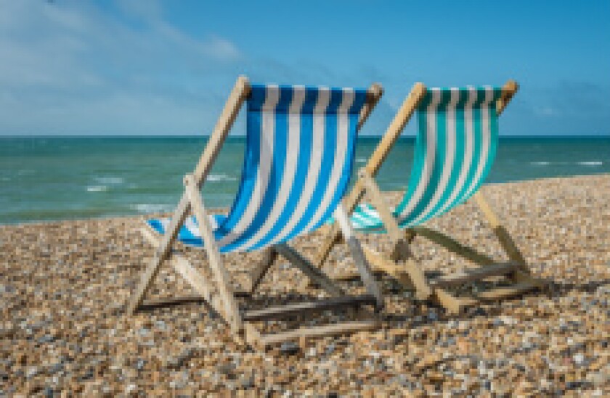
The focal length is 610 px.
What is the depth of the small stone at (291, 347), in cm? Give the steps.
Edges: (279, 348), (300, 348)
Actual size ≈ 11.4 cm
Size in pixels = 300 - 279 = 21 px
Distance = focal length × actual size / size in pixels = 610 × 11.4 / 21 = 331.1 cm
